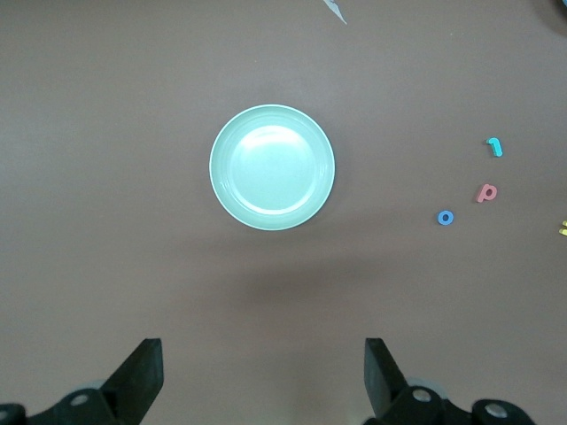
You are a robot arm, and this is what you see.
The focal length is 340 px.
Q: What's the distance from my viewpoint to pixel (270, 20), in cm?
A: 52.5 cm
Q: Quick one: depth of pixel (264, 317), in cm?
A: 61.0 cm
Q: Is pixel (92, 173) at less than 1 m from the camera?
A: yes
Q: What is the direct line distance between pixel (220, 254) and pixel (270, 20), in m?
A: 0.384 m
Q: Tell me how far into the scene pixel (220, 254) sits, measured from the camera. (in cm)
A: 59.2 cm
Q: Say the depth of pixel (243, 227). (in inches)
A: 23.0 in
